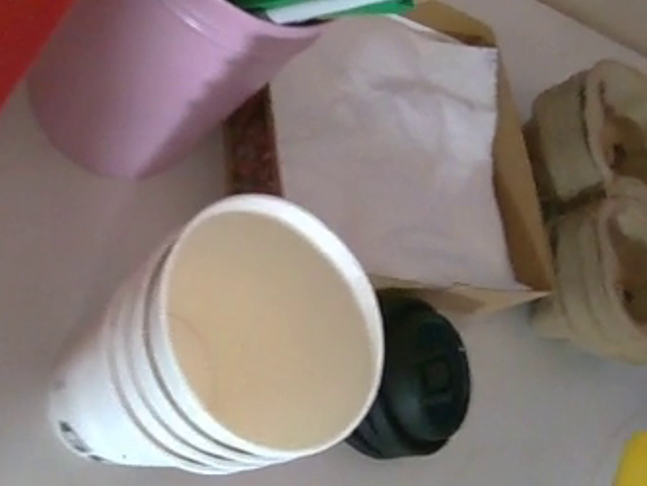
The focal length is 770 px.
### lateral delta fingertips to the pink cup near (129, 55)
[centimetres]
The lateral move that lines the hand up with the pink cup near (129, 55) is 4.8 centimetres left.

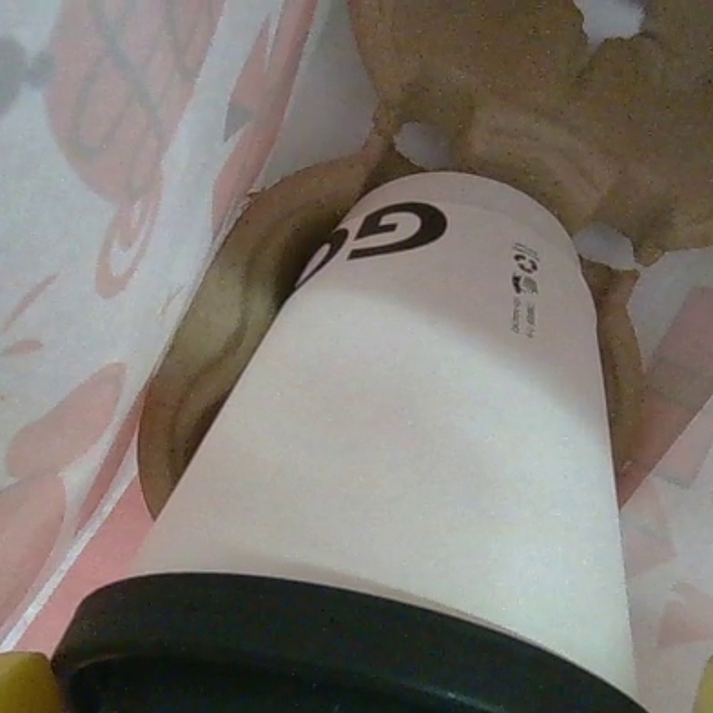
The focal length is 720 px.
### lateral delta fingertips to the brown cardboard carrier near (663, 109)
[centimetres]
The lateral move that lines the hand up with the brown cardboard carrier near (663, 109) is 6.3 centimetres right.

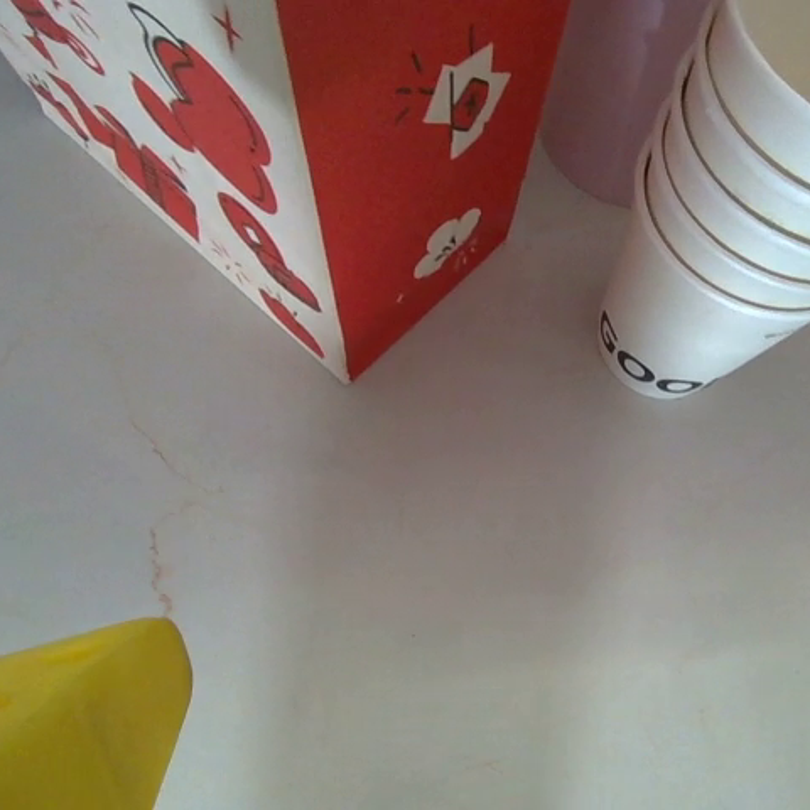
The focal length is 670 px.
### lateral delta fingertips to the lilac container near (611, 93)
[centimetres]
The lateral move that lines the hand up with the lilac container near (611, 93) is 4.4 centimetres right.

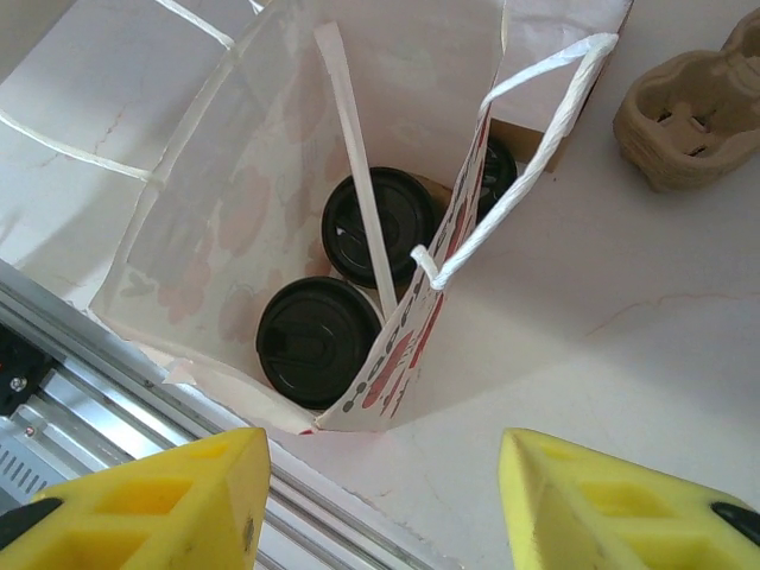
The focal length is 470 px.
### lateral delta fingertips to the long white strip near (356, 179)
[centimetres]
The lateral move that lines the hand up with the long white strip near (356, 179) is 1.7 centimetres left.

